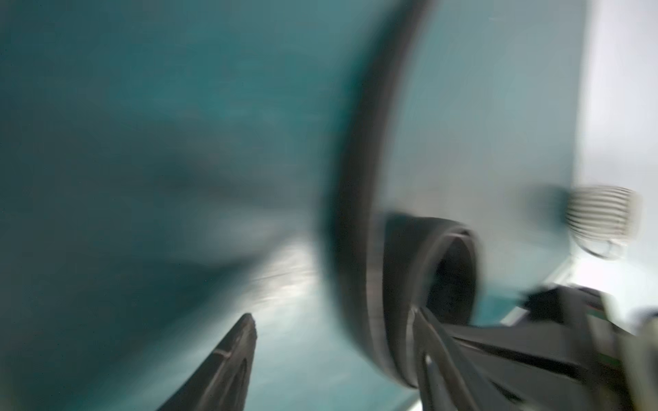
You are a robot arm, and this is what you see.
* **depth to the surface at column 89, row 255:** 3.2 inches
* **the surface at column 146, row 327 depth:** 3.7 inches
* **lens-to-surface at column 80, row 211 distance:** 3.1 inches
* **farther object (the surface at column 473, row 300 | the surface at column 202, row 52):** the surface at column 473, row 300
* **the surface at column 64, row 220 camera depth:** 3.1 inches
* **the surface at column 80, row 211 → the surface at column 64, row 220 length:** 0.2 inches
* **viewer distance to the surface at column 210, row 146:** 4.0 inches
